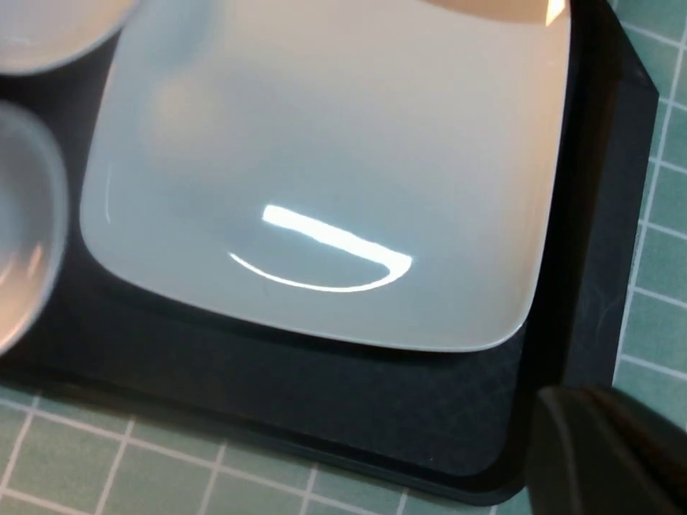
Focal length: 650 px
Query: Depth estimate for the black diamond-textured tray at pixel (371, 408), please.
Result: Approximately 33.6 cm
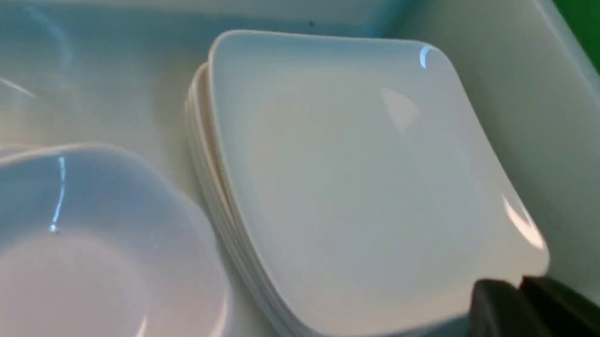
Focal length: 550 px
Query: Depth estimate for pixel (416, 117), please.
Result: Approximately 43.1 cm
